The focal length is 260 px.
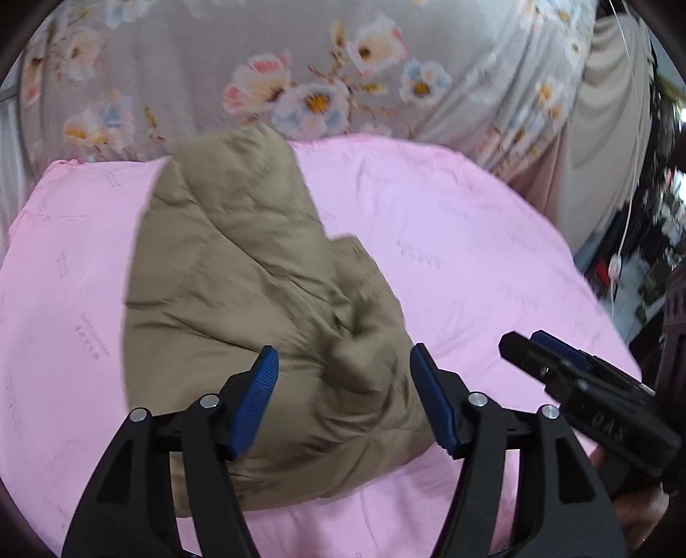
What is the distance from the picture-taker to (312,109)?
61.2cm

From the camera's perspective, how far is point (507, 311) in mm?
378

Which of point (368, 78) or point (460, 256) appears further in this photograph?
point (368, 78)

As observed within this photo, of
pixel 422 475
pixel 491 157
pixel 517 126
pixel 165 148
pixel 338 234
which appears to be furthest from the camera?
pixel 491 157

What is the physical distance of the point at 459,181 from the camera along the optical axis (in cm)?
73.0

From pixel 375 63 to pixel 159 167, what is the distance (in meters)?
0.63

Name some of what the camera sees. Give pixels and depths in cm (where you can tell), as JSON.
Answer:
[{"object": "tan padded jacket", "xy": [240, 279]}, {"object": "pink bedsheet", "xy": [471, 240], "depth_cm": 51.3}, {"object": "white cord", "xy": [618, 262]}]

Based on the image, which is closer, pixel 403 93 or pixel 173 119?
pixel 173 119

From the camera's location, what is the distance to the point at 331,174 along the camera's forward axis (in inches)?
23.39

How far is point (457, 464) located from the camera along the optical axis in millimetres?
211

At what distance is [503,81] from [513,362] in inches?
35.43

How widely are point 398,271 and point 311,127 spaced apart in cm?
52.5

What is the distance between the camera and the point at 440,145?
764 millimetres

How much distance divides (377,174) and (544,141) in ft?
2.16

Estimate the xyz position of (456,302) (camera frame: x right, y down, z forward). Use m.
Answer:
(0.174, 0.036, 0.376)

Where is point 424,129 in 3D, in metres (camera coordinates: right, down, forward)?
(0.264, -0.482, 0.725)

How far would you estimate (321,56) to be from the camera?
47.6cm

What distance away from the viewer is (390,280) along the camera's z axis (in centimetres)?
38.9
